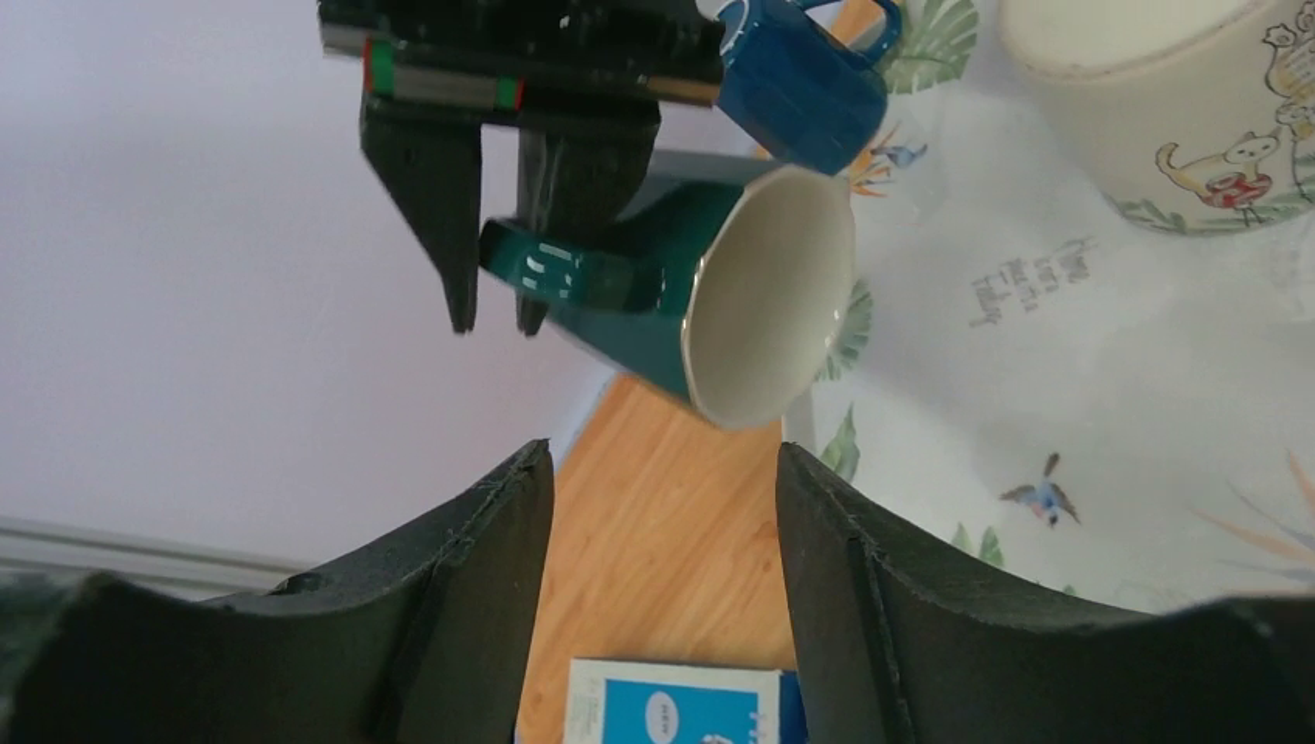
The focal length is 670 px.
Which way along the image's horizontal axis does the handle near (563, 275) need to go to meet the leaf-print tray near (1061, 402)? Reply with left or right. -> right
depth check: moving the mug near (687, 310) to the leaf-print tray near (1061, 402), does it go closer to the camera or farther from it? -> farther
To land on the handle near (563, 275), should the leaf-print tray near (1061, 402) move up or down on screen? -> up
The leaf-print tray near (1061, 402) is where the mug near (687, 310) has to end up. Which way does it move, left or right? -> right
Depth from the camera, the handle near (563, 275) as reference: is the leaf-print tray near (1061, 402) farther or closer? -> farther
Quick check: is the handle near (563, 275) narrow enough for fingers that open to 1.4 inches? (yes/no) -> yes
